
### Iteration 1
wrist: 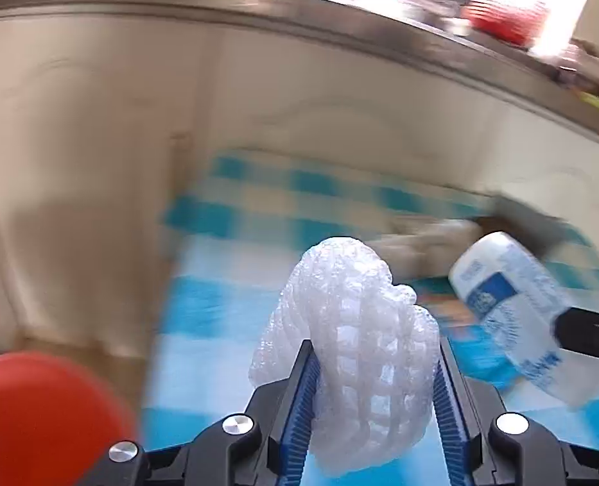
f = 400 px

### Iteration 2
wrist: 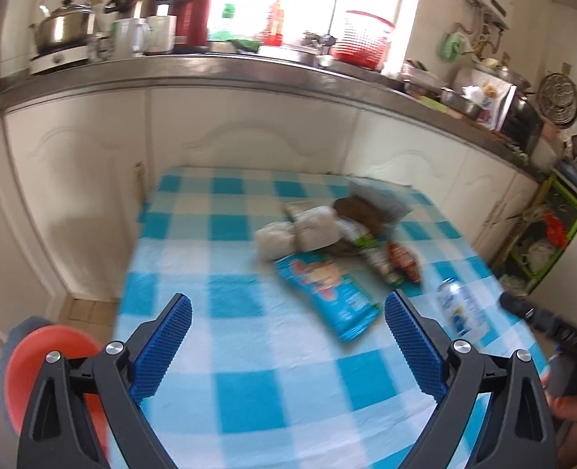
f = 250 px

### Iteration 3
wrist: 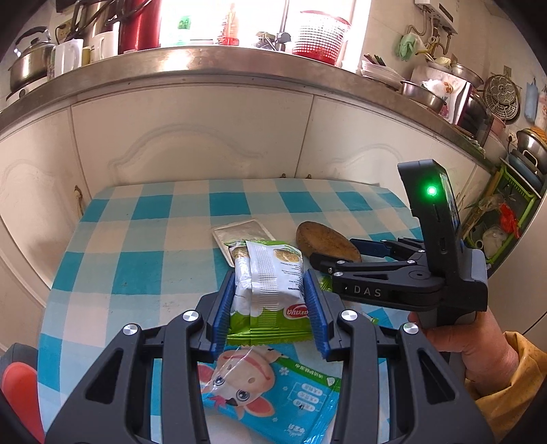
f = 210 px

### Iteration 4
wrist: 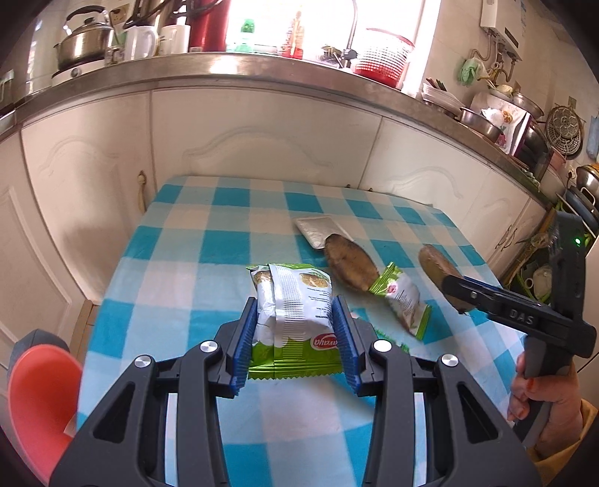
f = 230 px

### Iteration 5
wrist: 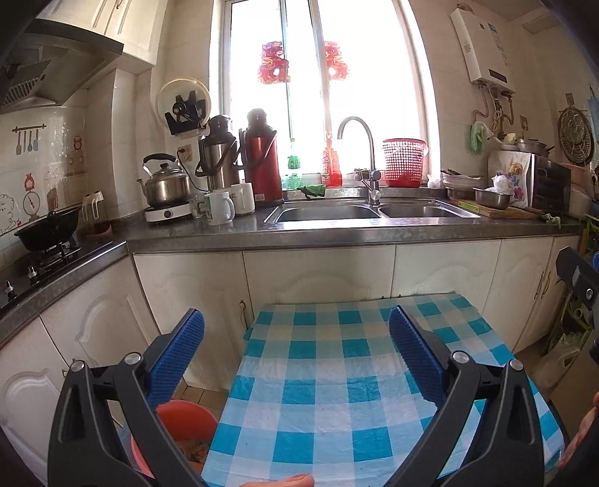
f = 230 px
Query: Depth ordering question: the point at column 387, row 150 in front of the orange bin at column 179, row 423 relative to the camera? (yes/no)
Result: no
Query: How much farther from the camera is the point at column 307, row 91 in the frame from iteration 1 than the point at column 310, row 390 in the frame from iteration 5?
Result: 141 millimeters
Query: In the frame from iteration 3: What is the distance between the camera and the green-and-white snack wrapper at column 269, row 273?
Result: about 115 millimeters
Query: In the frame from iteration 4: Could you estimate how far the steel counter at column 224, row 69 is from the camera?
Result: about 246 millimeters
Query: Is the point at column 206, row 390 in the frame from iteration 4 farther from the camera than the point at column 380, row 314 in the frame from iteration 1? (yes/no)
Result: no
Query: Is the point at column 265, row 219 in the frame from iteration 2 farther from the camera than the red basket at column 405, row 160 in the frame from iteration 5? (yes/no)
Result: no
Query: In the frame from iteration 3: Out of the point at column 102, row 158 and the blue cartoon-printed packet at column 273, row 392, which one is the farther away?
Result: the point at column 102, row 158
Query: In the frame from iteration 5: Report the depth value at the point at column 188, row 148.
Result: about 1009 millimeters
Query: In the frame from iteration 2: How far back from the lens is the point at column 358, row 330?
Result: about 238 millimeters
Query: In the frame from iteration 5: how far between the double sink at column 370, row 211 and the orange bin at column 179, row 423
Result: about 912 millimeters
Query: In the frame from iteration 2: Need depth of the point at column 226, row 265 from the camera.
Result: about 283 millimeters
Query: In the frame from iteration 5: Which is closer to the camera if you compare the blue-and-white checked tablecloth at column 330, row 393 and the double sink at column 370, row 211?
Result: the blue-and-white checked tablecloth
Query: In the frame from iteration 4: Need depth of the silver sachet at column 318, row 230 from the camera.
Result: about 291 millimeters
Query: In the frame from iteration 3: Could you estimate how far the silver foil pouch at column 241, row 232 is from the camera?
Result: about 239 millimeters
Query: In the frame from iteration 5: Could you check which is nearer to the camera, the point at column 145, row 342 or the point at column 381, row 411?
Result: the point at column 381, row 411
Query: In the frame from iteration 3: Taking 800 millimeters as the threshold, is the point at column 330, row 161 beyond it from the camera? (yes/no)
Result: no
